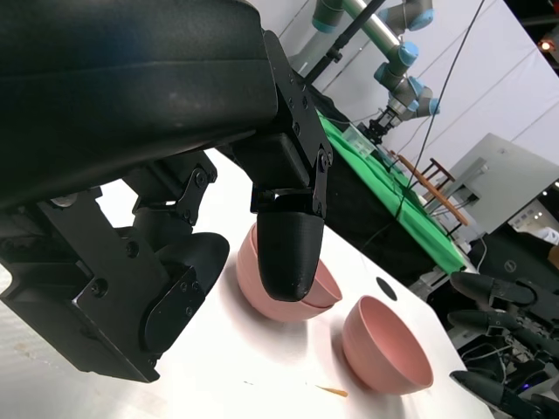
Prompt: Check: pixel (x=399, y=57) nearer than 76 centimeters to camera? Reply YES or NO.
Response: NO

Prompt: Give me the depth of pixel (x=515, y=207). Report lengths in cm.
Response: 138.1

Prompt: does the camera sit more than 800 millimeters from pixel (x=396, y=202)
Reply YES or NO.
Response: YES

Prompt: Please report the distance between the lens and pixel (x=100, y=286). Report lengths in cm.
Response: 8.3

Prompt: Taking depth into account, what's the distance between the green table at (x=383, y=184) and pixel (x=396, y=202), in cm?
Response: 8.4

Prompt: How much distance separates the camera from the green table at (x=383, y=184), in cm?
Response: 111.5

